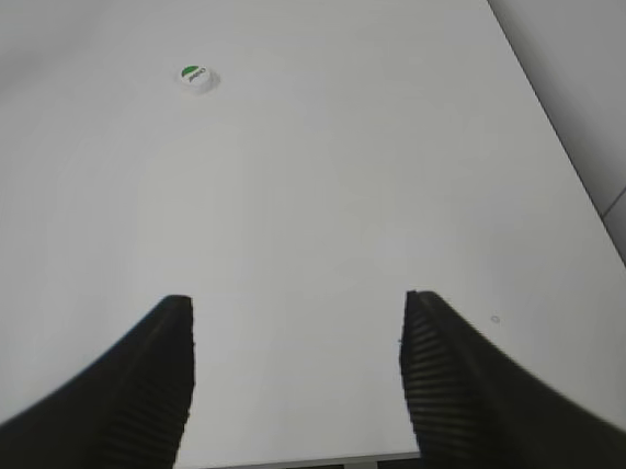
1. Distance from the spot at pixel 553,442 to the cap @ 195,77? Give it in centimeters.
Roughly 49.2 cm in a straight line.
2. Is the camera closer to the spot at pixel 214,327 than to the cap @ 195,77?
Yes.
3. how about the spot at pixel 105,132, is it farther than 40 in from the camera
No.
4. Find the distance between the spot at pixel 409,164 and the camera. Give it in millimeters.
430 mm or so.
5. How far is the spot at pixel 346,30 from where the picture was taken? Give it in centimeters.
It's about 55.4 cm away.
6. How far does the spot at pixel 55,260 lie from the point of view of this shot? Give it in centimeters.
Looks like 38.7 cm.
